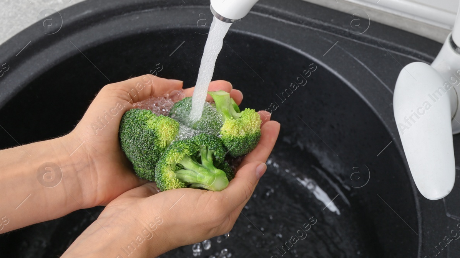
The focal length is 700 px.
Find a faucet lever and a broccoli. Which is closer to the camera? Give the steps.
Faucet lever: pixel (426, 127), depth ≈ 49.7 cm
Broccoli: pixel (194, 165), depth ≈ 59.1 cm
Compare the depths: 49.7 < 59.1
Answer: faucet lever
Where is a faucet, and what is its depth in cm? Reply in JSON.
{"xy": [417, 83], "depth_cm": 52.3}
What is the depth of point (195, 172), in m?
0.59
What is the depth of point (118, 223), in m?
0.57
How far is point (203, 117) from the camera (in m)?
0.63
